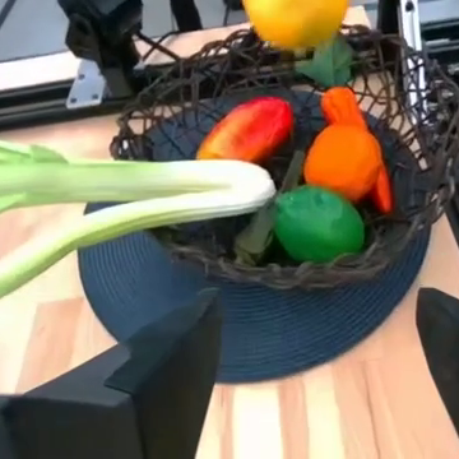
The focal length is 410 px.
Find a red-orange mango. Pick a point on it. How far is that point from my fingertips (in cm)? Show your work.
Where the fingertips would meet: at (322, 305), depth ≈ 11.0 cm
Red-orange mango: at (245, 128), depth ≈ 41.4 cm
Ahead = object depth − fingertip depth = 41.4 − 11.0 = 30.4 cm
Right of the fingertips ≈ -4.9 cm
Down from the fingertips ≈ -12.5 cm
Total distance = √(ahead² + right² + down²) = √(30.4² + (-4.9)² + (-12.5)²) = 33.2 cm
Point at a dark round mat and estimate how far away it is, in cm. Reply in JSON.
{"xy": [256, 333], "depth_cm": 36.6}
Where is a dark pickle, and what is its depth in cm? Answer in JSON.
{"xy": [256, 230], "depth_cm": 38.1}
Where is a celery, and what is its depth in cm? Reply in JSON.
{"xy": [65, 191], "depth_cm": 26.6}
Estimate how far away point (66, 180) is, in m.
0.264
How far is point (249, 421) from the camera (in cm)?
32.8
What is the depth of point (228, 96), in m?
0.536
